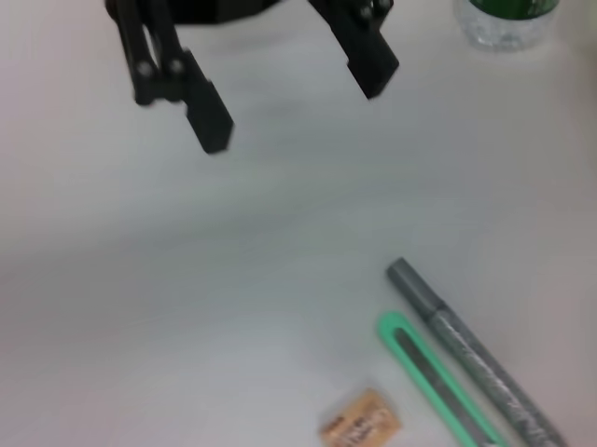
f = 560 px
> Please give distance of the point at <278, 84> from the glue at <475, 364>. Tell me briefly.
Approximately 20.1 centimetres.
> is the camera less than 10 centimetres away from the point at <330, 313>
Write 1 for yes and 0 for no.
0
> Identify whichever of the point at <63, 27> and the glue at <475, 364> lies farther from the camera. Tell me briefly.
I'd go with the point at <63, 27>.
